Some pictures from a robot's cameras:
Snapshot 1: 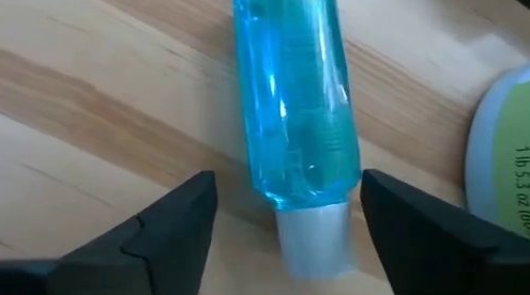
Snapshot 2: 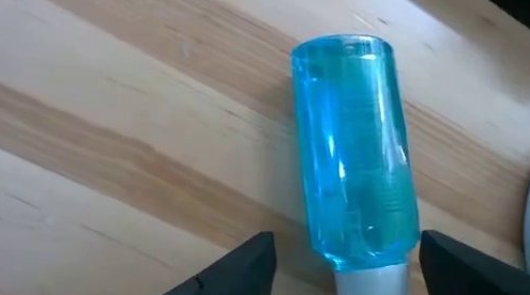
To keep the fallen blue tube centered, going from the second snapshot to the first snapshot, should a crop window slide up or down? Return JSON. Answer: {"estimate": "up"}
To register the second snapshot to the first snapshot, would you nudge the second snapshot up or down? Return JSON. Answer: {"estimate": "up"}
